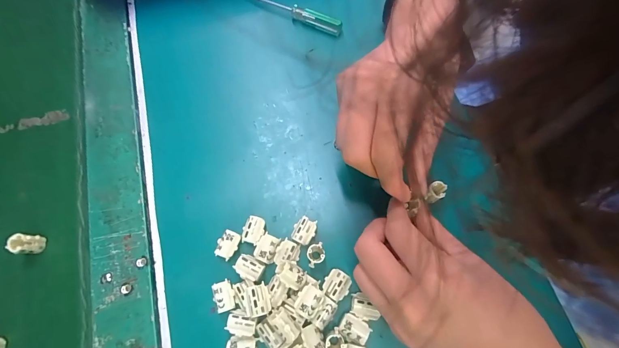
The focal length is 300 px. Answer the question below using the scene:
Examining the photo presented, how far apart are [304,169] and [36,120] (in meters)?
0.272

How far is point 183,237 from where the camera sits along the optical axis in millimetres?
263

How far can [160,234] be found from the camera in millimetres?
264

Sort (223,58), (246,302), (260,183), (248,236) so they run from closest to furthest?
(246,302) → (248,236) → (260,183) → (223,58)

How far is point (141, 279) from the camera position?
0.249 m

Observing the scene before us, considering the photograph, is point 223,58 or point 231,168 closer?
point 231,168

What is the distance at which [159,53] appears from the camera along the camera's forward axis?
327 millimetres

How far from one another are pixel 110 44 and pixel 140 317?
0.277 m

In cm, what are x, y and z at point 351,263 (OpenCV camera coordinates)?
(3.4, 7.3, 25.0)

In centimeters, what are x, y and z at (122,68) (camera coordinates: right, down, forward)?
(-19.4, -11.0, 31.6)

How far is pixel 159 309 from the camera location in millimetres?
243

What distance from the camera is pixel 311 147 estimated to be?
29.0 cm

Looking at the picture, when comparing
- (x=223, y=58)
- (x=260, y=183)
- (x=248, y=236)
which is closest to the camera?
(x=248, y=236)

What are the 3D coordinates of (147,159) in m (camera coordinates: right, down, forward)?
(-0.152, -0.014, 0.286)

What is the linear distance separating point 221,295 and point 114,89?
0.762ft

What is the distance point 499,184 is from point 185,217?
0.860 feet

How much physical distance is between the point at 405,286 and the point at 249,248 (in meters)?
0.129

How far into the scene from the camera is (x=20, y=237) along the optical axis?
24.9cm

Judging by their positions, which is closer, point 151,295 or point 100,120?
point 151,295

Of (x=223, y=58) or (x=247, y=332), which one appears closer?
(x=247, y=332)

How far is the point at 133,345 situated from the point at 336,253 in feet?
0.561

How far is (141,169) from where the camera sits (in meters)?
0.281

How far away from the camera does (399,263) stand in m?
0.197
